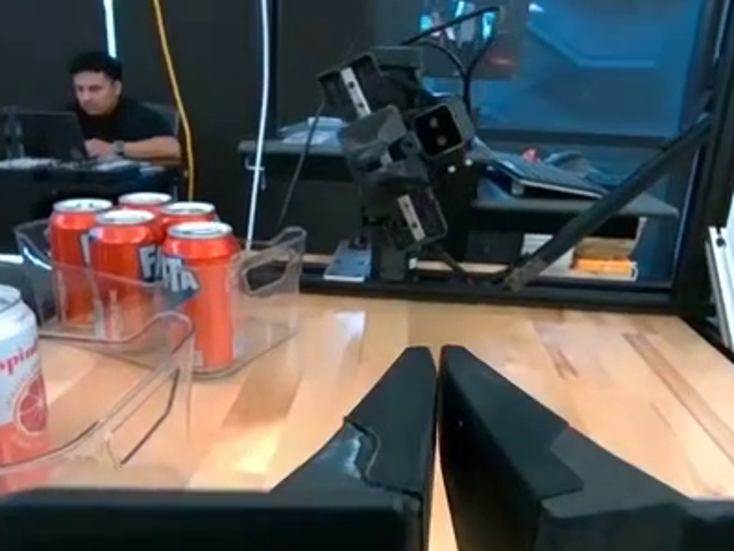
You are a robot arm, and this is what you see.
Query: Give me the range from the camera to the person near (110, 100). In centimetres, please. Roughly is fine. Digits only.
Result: 272
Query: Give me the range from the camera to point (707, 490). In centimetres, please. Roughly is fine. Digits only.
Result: 40
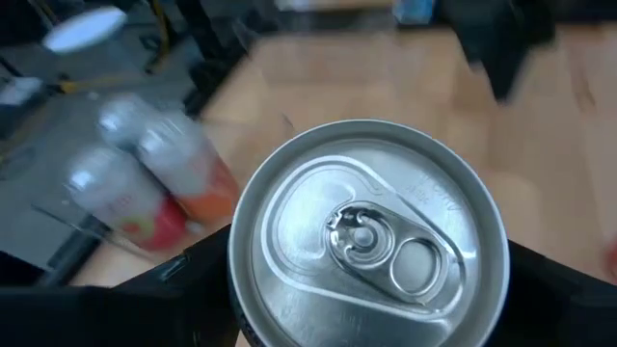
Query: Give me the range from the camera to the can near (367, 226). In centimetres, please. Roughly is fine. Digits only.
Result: 8
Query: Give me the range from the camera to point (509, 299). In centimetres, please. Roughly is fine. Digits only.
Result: 7
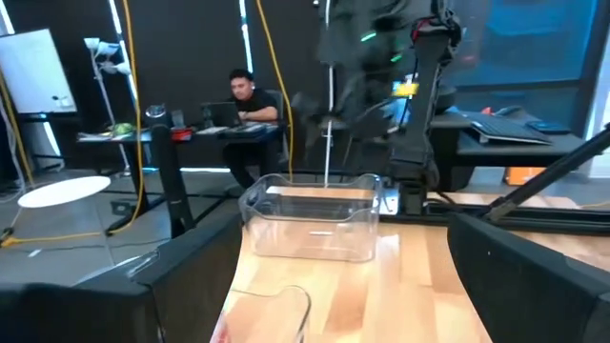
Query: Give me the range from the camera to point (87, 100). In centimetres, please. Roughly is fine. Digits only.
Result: 360
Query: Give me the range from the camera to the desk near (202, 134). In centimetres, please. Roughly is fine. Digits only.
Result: 219
